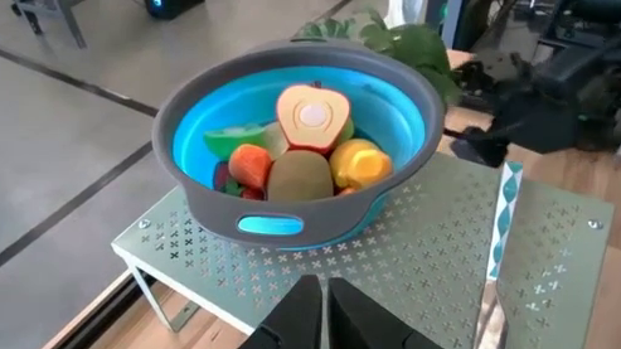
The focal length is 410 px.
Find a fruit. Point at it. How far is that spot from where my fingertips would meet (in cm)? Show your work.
Where the fingertips would meet: pixel (321, 301), depth ≈ 11.0 cm
Fruit: pixel (313, 107), depth ≈ 30.9 cm
Ahead = object depth - fingertip depth = 30.9 - 11.0 = 19.9 cm
Right of the fingertips ≈ 1.2 cm
Down from the fingertips ≈ -11.2 cm
Total distance = √(ahead² + right² + down²) = √(19.9² + 1.2² + (-11.2)²) = 22.9 cm
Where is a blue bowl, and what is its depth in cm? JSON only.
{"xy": [228, 98], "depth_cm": 33.9}
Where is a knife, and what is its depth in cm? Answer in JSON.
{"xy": [491, 320], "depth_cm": 25.0}
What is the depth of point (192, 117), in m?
0.316
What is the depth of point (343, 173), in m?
0.286
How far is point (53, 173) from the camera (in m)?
2.053
